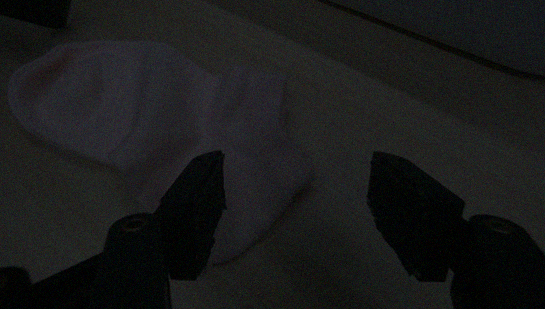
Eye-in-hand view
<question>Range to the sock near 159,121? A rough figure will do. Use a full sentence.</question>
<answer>From the viewpoint of this photo, the sock near 159,121 is 14 centimetres away.</answer>
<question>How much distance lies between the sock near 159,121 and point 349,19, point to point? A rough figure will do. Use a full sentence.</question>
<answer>The distance of the sock near 159,121 from point 349,19 is about 14 centimetres.</answer>
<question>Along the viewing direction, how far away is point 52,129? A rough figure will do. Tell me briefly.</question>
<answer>The picture puts point 52,129 at a depth of 16 centimetres.</answer>
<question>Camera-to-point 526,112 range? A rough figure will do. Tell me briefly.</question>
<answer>The range from the camera to point 526,112 is 15 centimetres.</answer>
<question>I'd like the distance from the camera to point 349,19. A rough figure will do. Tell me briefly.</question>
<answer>The depth of point 349,19 is 19 centimetres.</answer>
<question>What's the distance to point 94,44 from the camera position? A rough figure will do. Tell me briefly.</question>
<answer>The camera is separated from point 94,44 by 17 centimetres.</answer>
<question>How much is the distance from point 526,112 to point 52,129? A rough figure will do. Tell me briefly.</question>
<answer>The 3D distance between point 526,112 and point 52,129 comes to 26 centimetres.</answer>
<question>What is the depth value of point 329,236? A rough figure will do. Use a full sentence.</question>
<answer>From where the picture was taken, point 329,236 is about 13 centimetres away.</answer>
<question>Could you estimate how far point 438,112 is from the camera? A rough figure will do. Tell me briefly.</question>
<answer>The distance between the lens and point 438,112 is 15 centimetres.</answer>
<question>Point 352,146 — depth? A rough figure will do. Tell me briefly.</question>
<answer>In camera coordinates, point 352,146 has a depth of 15 centimetres.</answer>
